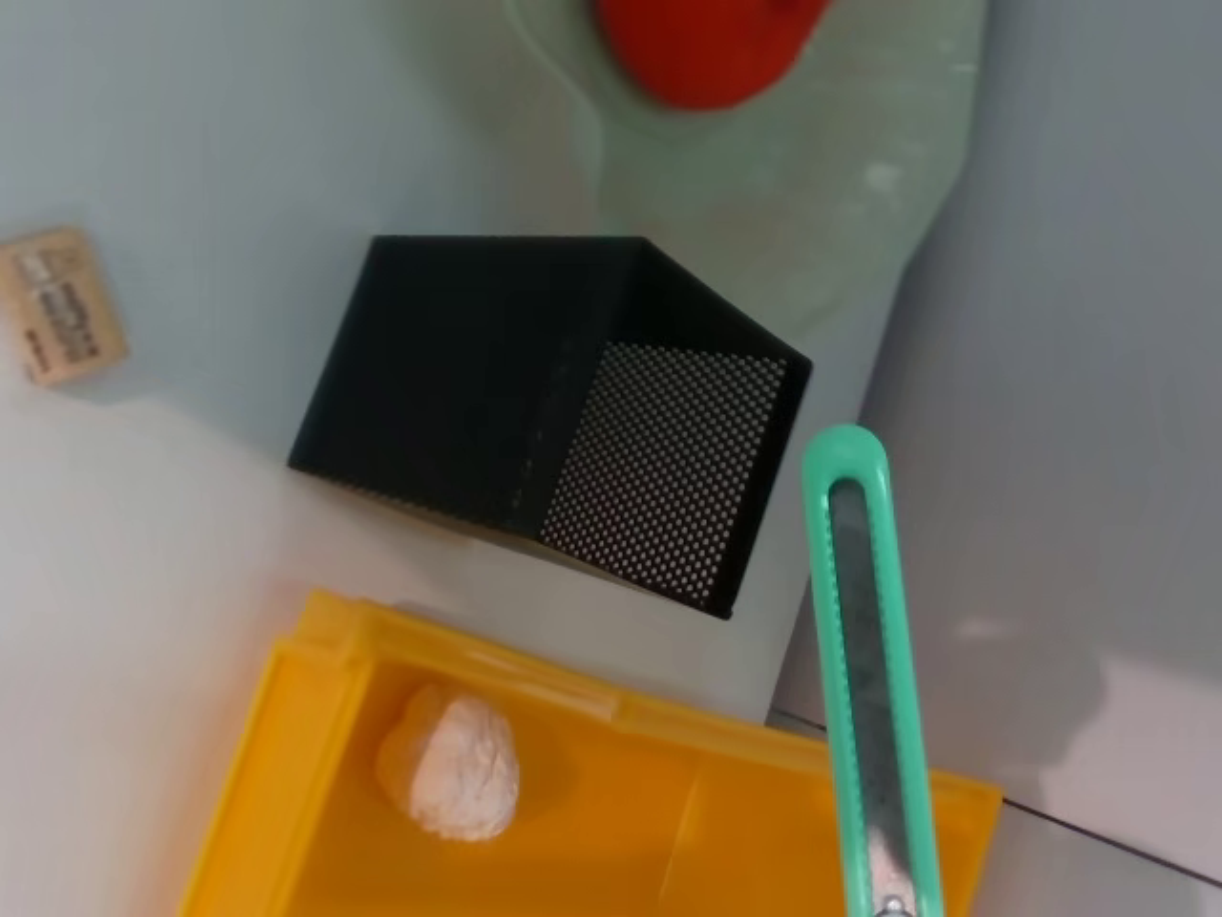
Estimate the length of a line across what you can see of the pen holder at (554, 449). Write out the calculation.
Real size: about 12.8 cm
Edge pixels: (346, 313), (779, 463)
Apparent size = sqrt((779 - 346)^2 + (463 - 313)^2) = 458 px
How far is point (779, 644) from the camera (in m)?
0.488
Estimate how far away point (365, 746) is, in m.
0.348
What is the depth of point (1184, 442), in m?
0.414
